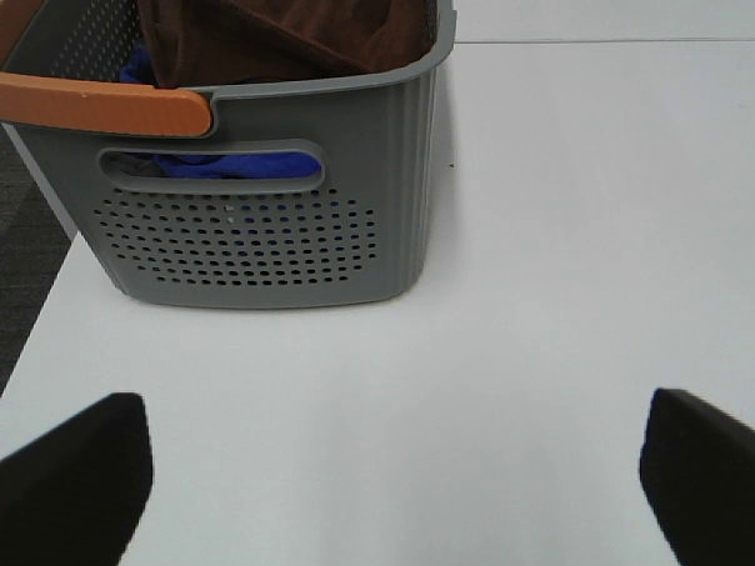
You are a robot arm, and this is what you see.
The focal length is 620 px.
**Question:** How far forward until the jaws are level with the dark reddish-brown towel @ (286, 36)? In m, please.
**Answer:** 0.386 meters

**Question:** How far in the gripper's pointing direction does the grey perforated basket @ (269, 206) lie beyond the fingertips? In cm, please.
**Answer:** 25.9 centimeters

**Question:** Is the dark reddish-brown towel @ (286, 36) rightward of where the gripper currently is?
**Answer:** no

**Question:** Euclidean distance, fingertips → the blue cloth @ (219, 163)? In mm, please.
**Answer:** 282 millimeters

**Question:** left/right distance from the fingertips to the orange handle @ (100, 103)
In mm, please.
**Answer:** 142 millimeters left

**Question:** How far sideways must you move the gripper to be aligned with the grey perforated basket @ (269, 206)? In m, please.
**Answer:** 0.073 meters left

